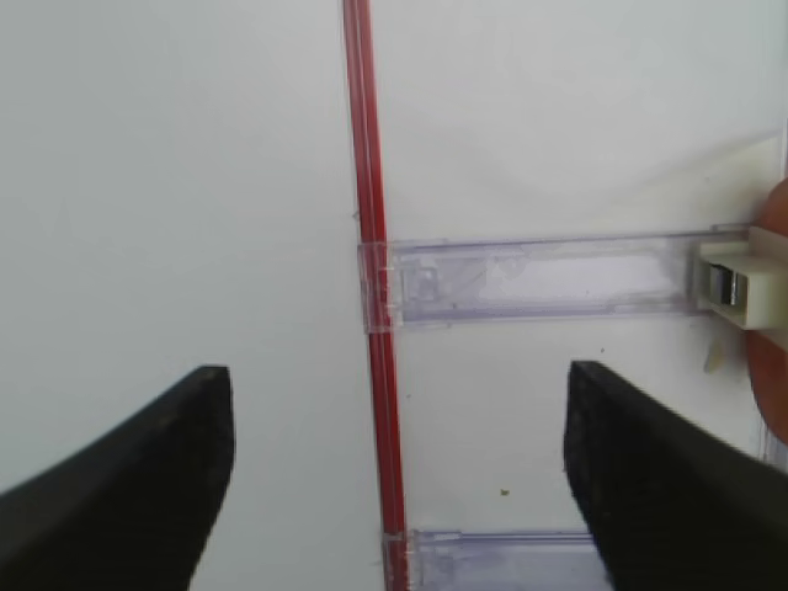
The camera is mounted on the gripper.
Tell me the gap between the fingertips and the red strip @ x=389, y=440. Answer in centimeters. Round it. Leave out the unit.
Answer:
16
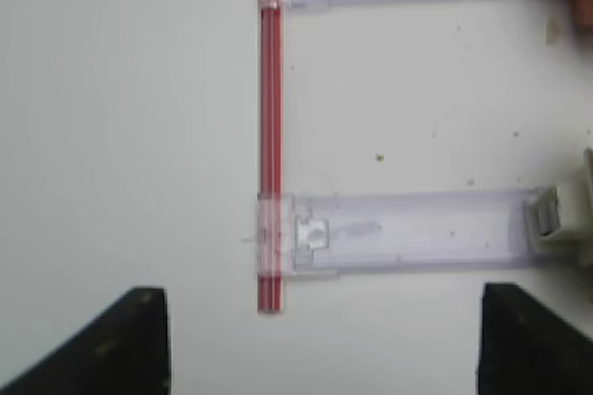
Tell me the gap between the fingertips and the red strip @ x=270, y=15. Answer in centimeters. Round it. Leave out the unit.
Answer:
25
